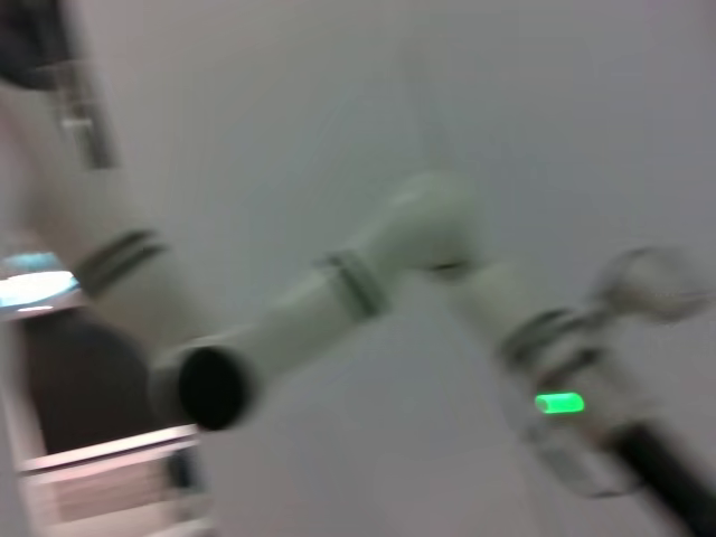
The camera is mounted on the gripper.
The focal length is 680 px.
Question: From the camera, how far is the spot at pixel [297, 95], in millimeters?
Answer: about 874 millimeters

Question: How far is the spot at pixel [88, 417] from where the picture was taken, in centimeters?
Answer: about 517.7 centimeters

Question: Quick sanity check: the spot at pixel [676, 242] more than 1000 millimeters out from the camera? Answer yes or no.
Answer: no

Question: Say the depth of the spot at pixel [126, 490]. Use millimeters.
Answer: about 4685 millimeters

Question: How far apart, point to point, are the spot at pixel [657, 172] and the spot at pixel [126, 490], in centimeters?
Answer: about 462.4 centimeters

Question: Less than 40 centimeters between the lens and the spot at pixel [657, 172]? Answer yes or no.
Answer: no

